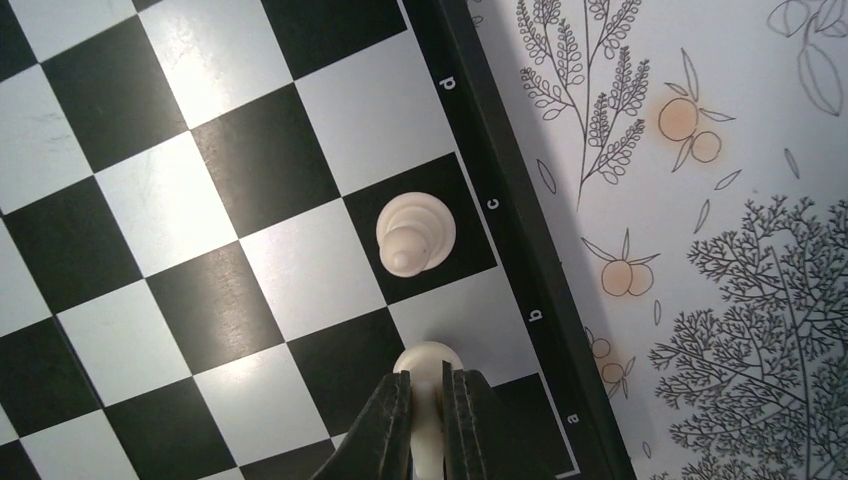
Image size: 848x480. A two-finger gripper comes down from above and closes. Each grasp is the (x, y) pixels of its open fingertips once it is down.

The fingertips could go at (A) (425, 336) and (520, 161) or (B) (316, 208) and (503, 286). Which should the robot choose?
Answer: B

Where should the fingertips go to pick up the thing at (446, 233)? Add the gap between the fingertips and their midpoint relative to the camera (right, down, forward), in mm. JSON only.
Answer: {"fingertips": [[365, 170], [463, 292]], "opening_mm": 40, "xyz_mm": [-3, -3, 109]}

